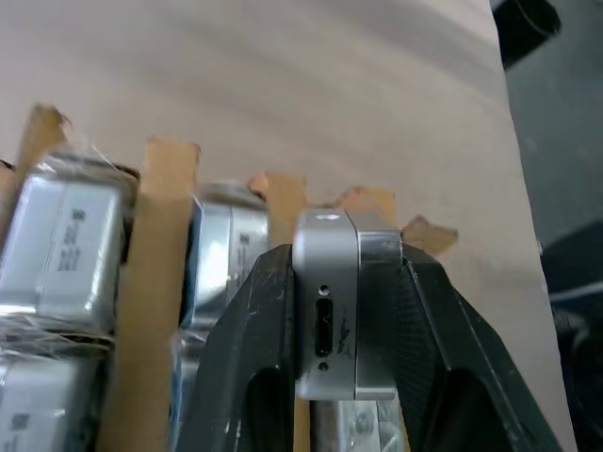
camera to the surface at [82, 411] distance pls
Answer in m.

0.091 m, roughly.

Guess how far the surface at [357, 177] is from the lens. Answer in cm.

Its depth is about 20.9 cm.

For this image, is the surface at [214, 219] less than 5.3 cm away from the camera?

Nope.

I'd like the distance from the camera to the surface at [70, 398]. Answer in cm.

That's 8.6 cm.

